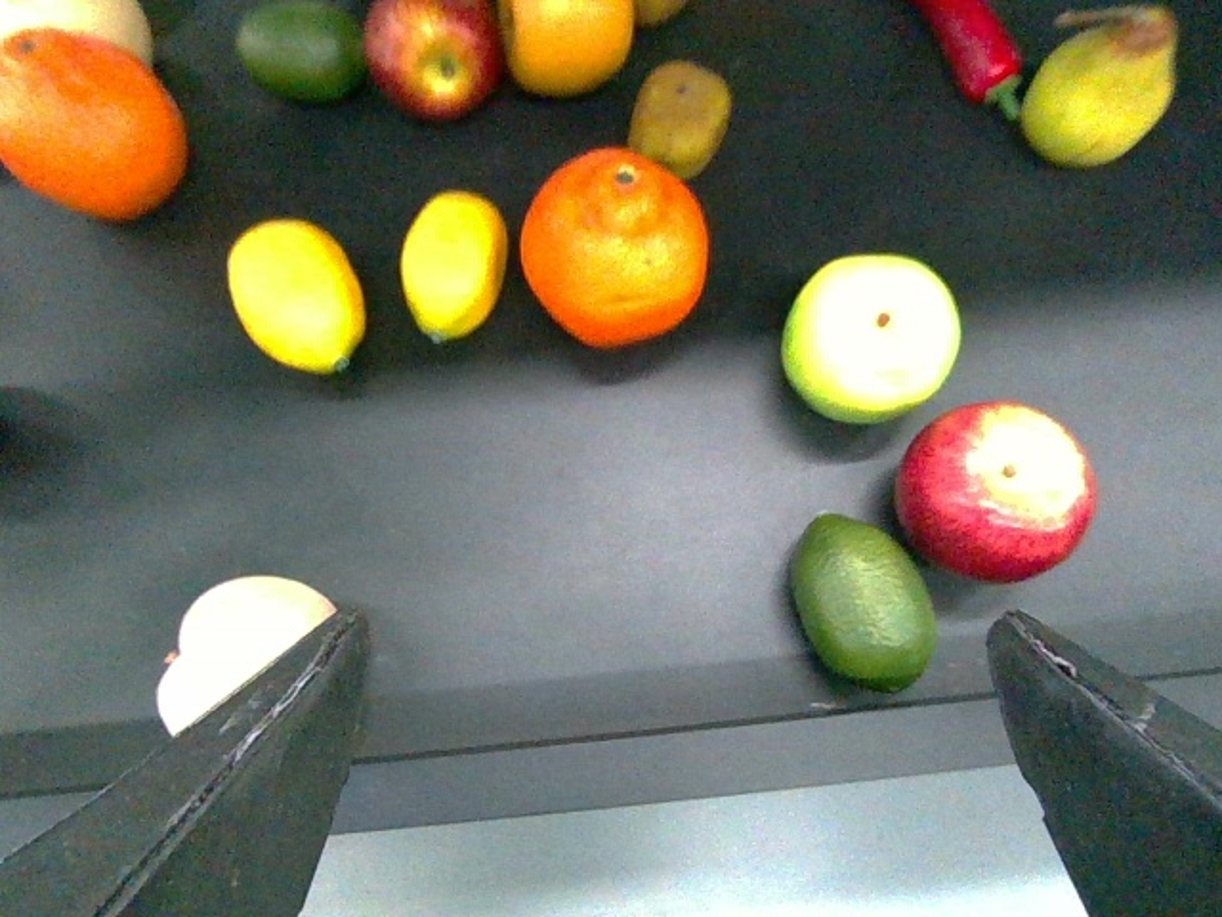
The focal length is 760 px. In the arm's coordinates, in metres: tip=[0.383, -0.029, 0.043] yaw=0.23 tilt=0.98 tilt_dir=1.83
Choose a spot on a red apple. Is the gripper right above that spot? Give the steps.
Red apple: at (995, 490)
Where the gripper would land: (645, 778)
Error right in the image ~ 0.155 m
Error up in the image ~ 0.117 m
Image right, in the arm's axes = (cos(yaw), sin(yaw)) = (cos(0.23), sin(0.23)) = (0.974, 0.228)
Image up, in the arm's axes = (-sin(yaw), cos(yaw)) = (-0.228, 0.974)
Move = error right * image right + error up * image up = 0.155 * (0.974, 0.228) + 0.117 * (-0.228, 0.974) = (0.124, 0.149) m
Goal = tip + move = (0.383, -0.029) + (0.124, 0.149) = (0.507, 0.120) m
Distance to move = sqrt(0.124**2 + 0.149**2) = 0.194 m
Lined up (within 0.02 m)? 0.194 >= 0.02, so no
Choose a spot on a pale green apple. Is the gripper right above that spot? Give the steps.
Pale green apple: at (871, 337)
Where the gripper would land: (645, 778)
Error right in the image ~ 0.108 m
Error up in the image ~ 0.193 m
Image right, in the arm's axes = (cos(yaw), sin(yaw)) = (cos(0.23), sin(0.23)) = (0.974, 0.228)
Image up, in the arm's axes = (-sin(yaw), cos(yaw)) = (-0.228, 0.974)
Move = error right * image right + error up * image up = 0.108 * (0.974, 0.228) + 0.193 * (-0.228, 0.974) = (0.061, 0.213) m
Goal = tip + move = (0.383, -0.029) + (0.061, 0.213) = (0.444, 0.184) m
Distance to move = sqrt(0.061**2 + 0.213**2) = 0.222 m
Lined up (within 0.02 m)? 0.222 >= 0.02, so no
